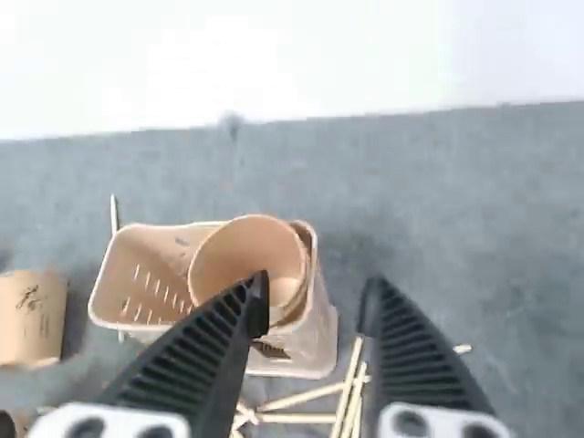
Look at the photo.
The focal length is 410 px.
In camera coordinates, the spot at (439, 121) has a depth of 19.6 in.
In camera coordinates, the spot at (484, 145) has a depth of 18.4 in.
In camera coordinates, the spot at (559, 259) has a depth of 15.1 in.
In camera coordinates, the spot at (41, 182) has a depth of 22.6 in.
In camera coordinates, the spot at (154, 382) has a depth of 3.2 in.
